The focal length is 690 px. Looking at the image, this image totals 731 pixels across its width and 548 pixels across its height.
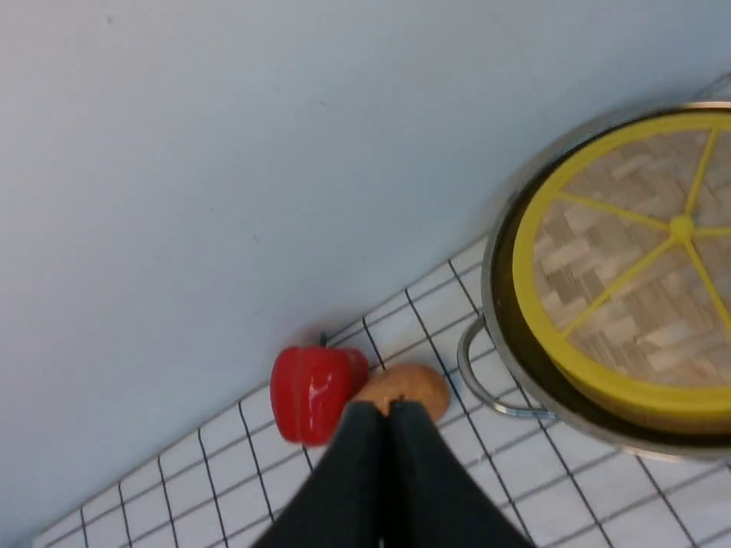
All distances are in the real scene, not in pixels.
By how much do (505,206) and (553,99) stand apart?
0.291 ft

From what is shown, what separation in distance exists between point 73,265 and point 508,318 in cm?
29.7

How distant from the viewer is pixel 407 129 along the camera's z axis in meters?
0.459

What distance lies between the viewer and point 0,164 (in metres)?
0.365

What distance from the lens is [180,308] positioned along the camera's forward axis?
51.7 cm

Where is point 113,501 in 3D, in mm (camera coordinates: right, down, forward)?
(-243, 220, 665)

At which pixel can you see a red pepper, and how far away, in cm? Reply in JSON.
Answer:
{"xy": [311, 392], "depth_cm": 54.5}

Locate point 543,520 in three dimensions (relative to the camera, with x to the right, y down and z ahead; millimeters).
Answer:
(126, 176, 488)

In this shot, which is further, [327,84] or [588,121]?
[588,121]

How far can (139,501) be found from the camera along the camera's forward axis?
2.135 feet

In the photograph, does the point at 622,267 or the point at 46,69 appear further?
the point at 622,267

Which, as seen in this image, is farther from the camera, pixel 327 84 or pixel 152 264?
pixel 152 264

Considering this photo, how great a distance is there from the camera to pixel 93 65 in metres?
0.341

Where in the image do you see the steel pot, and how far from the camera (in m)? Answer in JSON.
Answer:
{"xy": [498, 305], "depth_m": 0.506}

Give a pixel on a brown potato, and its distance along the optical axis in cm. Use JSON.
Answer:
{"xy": [414, 385], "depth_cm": 51.4}

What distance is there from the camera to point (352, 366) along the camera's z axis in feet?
1.786

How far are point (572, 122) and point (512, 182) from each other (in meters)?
0.065

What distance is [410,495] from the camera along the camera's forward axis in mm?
85

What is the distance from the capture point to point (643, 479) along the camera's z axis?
0.472 meters

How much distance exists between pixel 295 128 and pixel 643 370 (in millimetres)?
258
